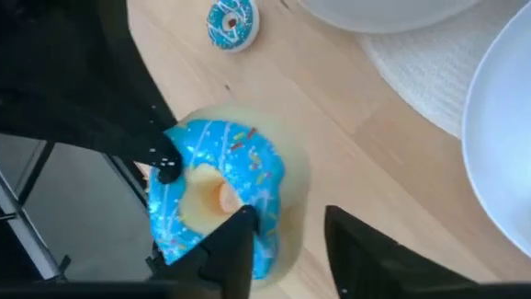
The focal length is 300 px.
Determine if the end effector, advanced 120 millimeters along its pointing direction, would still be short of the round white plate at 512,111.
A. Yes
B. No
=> B
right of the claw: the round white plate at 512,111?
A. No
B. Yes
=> B
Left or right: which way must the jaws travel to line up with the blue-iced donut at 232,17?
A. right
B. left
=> B
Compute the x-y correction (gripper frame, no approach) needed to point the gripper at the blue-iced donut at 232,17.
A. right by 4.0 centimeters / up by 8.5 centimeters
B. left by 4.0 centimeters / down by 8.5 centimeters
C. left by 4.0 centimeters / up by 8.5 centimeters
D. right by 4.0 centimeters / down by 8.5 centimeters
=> C
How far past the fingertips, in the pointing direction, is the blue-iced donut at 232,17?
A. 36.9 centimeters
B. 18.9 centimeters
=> B
